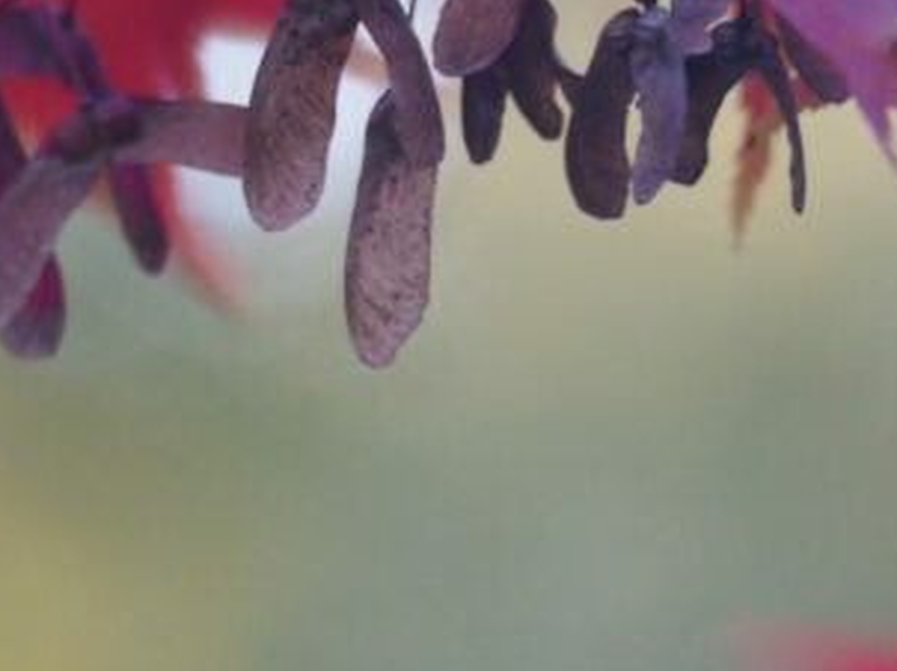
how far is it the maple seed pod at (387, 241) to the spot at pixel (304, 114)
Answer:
Just about 0.009 metres.
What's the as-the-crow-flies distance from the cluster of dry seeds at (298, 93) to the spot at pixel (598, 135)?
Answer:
That's roughly 0.018 metres.
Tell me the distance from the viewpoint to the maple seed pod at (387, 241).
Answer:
Around 0.199 metres.
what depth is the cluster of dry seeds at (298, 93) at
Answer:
Roughly 0.199 metres.
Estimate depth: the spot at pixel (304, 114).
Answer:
0.200 metres or so.
